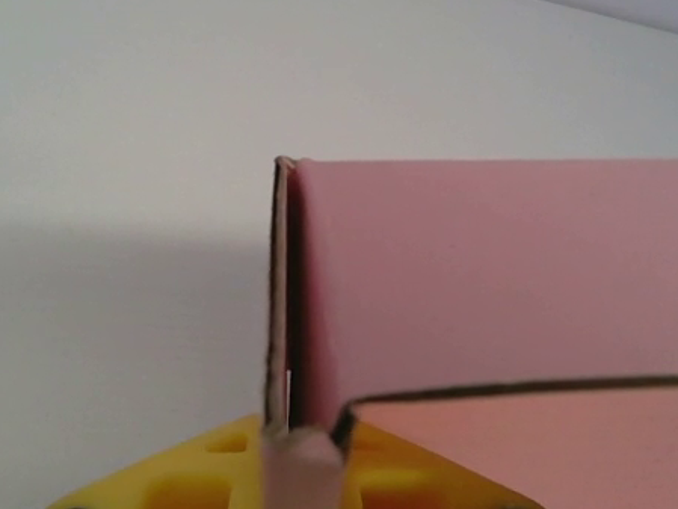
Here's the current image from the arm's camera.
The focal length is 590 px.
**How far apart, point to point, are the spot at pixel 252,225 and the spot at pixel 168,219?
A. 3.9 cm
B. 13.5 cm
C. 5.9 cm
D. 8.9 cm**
A

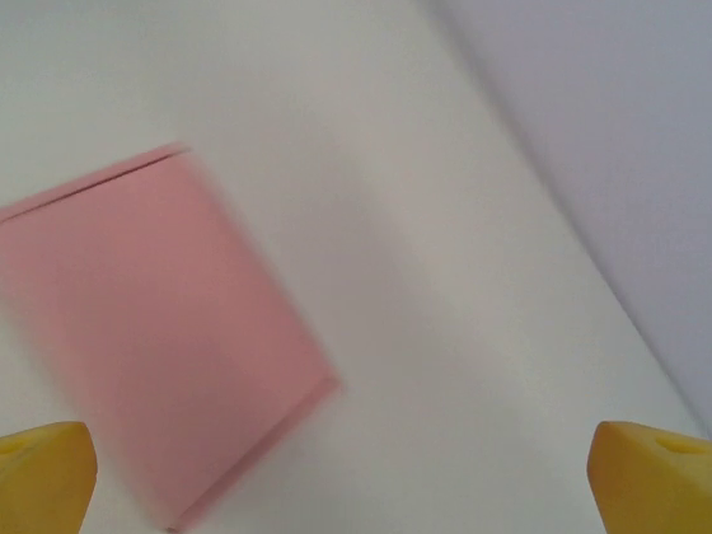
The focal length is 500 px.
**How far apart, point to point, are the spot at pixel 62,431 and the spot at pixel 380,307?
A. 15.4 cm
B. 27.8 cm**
B

